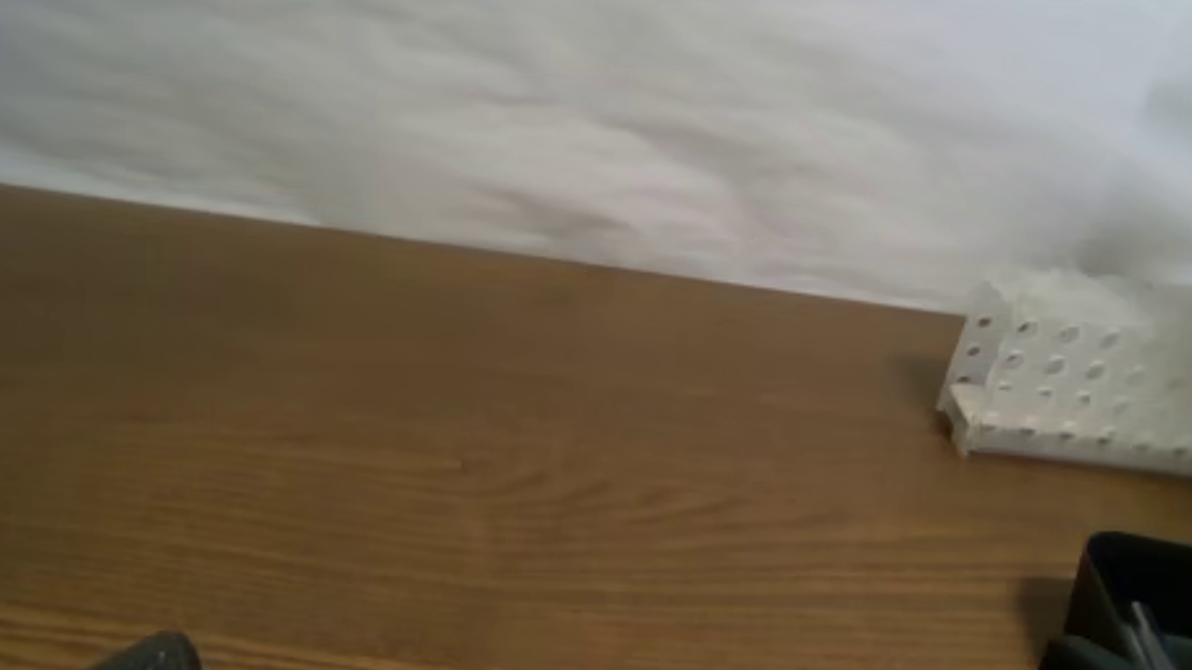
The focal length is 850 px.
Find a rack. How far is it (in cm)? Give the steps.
Pixel: (1130, 375)
Opposite edges: (1136, 466), (1157, 286)
Apparent size = sqrt((1157 - 1136)^2 + (466 - 286)^2) = 181 px
Real size ≈ 10.1 cm
Depth = focal length * real size / apparent size = 850 * 10.1 / 181 = 47.4 cm
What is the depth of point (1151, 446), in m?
0.471
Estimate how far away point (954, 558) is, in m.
0.396
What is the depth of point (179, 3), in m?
0.578
